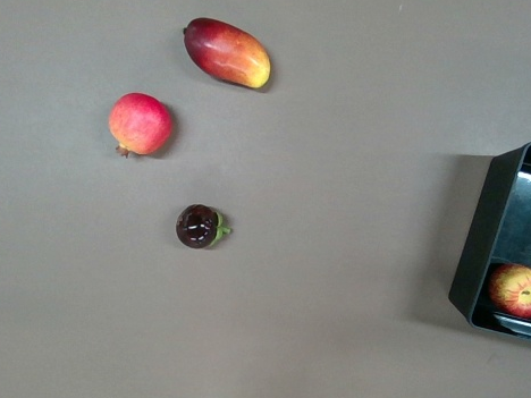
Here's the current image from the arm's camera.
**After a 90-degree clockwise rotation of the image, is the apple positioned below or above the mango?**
below

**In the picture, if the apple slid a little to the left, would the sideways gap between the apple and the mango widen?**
no

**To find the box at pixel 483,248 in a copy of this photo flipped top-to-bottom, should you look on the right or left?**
right

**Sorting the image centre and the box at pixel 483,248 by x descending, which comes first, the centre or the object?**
the object

